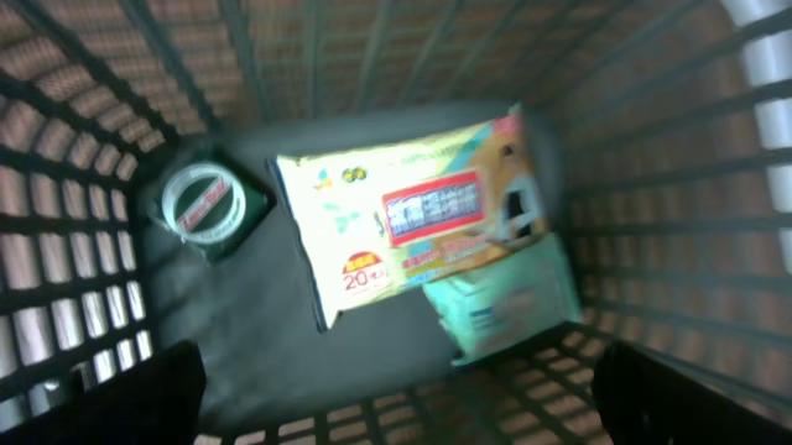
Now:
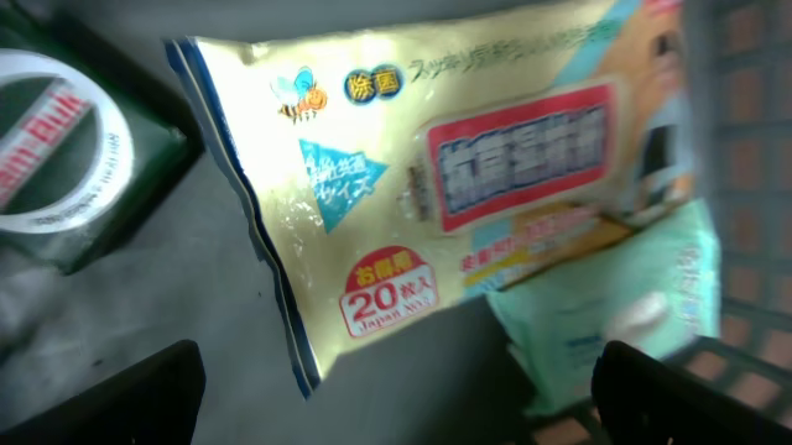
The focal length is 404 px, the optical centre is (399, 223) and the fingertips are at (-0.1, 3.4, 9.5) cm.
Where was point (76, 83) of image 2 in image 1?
[226, 177]
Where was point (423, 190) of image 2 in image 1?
[380, 224]
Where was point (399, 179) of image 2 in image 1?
[367, 218]
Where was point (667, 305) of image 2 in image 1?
[537, 297]
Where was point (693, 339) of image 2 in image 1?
[560, 321]
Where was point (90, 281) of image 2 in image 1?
[215, 273]
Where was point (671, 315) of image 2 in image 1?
[541, 303]
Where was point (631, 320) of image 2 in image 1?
[511, 304]
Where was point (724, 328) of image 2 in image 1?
[583, 315]
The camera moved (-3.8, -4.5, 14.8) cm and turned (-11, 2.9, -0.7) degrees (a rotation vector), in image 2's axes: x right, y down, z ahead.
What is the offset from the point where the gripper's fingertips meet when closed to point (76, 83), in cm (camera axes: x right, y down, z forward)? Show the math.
Match in image 1: (226, 177)
Lens distortion: small
Corrected for the turn = (226, 177) rotated by (11, -2.9, 0.7) degrees = (194, 91)
Shift in x = 194 - 76 = 118 px
Pixels from centre = 194 - 399 = -205 px
Depth = (focal length * move right - pixels from centre * move ahead) / shift = (404 * (-3.8) - (-205) * 14.8) / 118 = (-1535.2 - (-3034)) / 118 = 1498.8 / 118 = 12.7 cm
Right of the camera ~ -10.4 cm
Down from the camera ~ -4.4 cm
Offset = (right, down, depth) - fingertips = (-10.4, -4.4, 12.7) - (-0.1, 3.4, 9.5) = (-10.3, -7.8, 3.2) cm
Between the fingers? no
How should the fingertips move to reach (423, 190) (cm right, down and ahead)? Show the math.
Match in image 1: (380, 224)
Lens distortion: small
Corrected for the turn = (380, 224) rotated by (11, -2.9, 0.7) degrees = (359, 145)
Shift in x = 359 - 423 = -64 px
Pixels from centre = 359 - 399 = -40 px
Depth = (focal length * move right - pixels from centre * move ahead) / shift = (404 * (-3.8) - (-40) * 14.8) / (-64) = (-1535.2 - (-592)) / (-64) = -943.2 / (-64) = 14.7 cm
Right of the camera = (x - centre x) * depth / focal length = (423 - 399) * 14.7 / 404 = 0.9 cm
Down from the camera = (y - centre y) * depth / focal length = (190 - 223) * 14.7 / 404 = -1.2 cm
Offset = (right, down, depth) - fingertips = (0.9, -1.2, 14.7) - (-0.1, 3.4, 9.5) = (1.0, -4.6, 5.2) cm
Between the fingers? no
